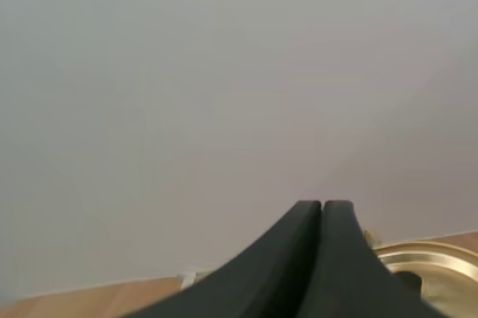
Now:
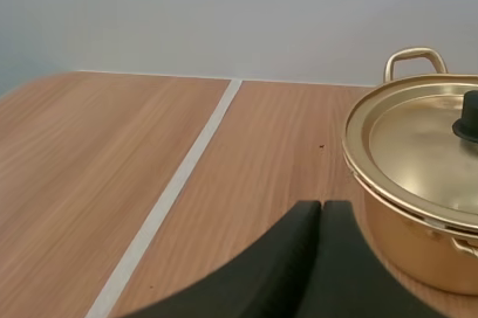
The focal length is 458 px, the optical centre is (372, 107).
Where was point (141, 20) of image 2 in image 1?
[92, 235]
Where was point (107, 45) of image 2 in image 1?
[58, 264]
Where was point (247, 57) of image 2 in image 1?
[199, 250]
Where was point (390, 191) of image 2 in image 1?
out of view
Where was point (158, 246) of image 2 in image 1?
out of view
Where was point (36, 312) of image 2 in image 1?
out of view
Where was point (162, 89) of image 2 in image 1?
[117, 299]
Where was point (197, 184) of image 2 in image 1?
out of view
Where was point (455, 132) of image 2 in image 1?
hidden
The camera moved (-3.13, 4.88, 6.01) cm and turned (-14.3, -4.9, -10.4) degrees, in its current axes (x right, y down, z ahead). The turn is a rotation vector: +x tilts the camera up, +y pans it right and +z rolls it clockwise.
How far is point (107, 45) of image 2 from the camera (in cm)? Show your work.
Match in image 1: (58, 264)
Lens distortion: too large to triangulate
Depth by eye ≈ 48.2 cm
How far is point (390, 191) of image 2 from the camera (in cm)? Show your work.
Match in image 1: out of view, so can't triangulate
Depth by eye ≈ 24.2 cm
